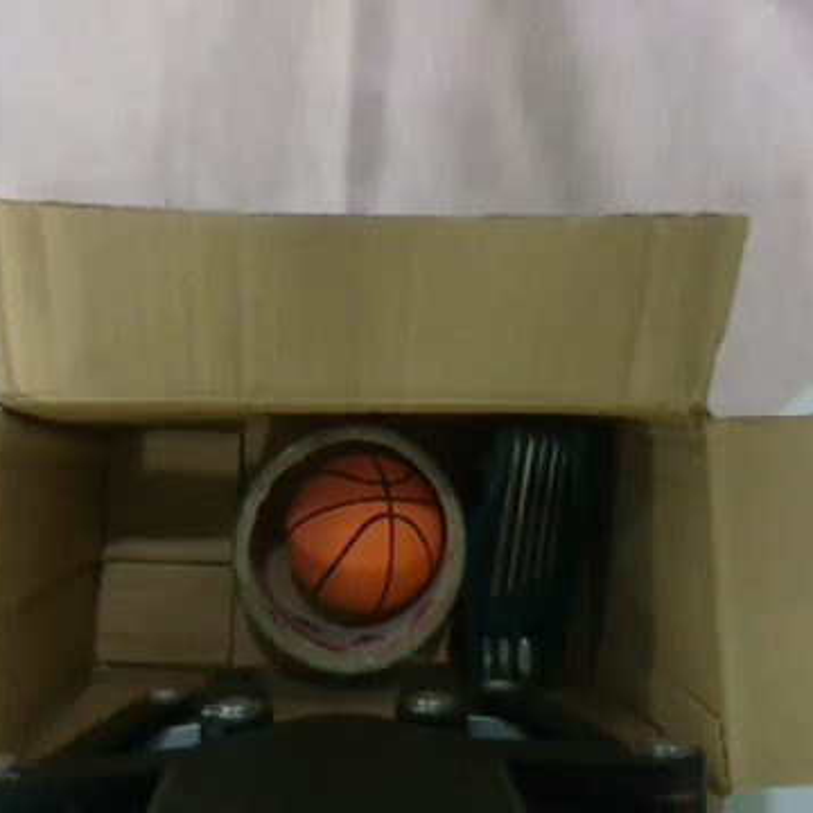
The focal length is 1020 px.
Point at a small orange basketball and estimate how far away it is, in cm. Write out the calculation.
Location: (362, 534)
Opposite edges: (303, 595), (421, 476)
Span in pixels = sqrt((421 - 303)**2 + (595 - 476)**2) = 168 px
Real span ~ 6.2 cm
Depth = focal length * real span / span in pixels = 1020 * 6.2 / 168 = 37.6 cm
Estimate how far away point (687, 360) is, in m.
0.28
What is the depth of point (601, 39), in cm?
43.7
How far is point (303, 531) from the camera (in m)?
0.37
